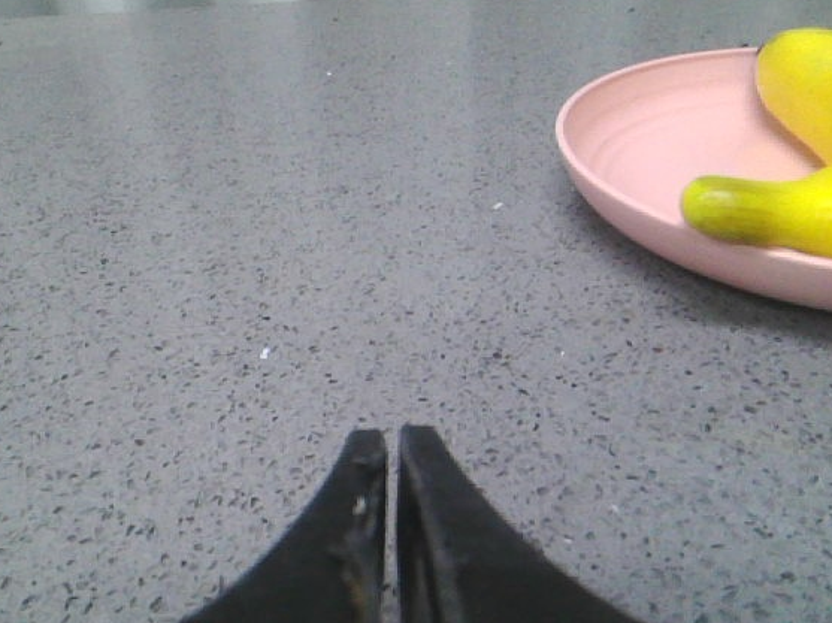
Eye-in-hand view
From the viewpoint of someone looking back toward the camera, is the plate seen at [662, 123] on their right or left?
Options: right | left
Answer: left
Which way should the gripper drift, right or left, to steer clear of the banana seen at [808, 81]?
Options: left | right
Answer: left
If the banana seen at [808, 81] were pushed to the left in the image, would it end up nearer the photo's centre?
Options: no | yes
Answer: yes
